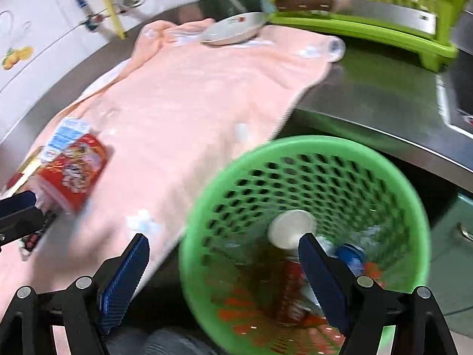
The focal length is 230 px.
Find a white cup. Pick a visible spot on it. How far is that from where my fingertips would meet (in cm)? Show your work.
Where the fingertips would meet: pixel (223, 239), depth: about 12.9 cm
White cup: pixel (292, 230), depth: about 36.3 cm
Ahead = object depth - fingertip depth = 36.3 - 12.9 = 23.4 cm
Right of the fingertips: about 11.6 cm
Down from the fingertips: about 5.4 cm
Total distance = sqrt(ahead^2 + right^2 + down^2) = sqrt(23.4^2 + 11.6^2 + 5.4^2) = 26.7 cm
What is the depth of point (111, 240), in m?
0.23
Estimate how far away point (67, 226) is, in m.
0.27
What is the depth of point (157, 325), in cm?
31.6
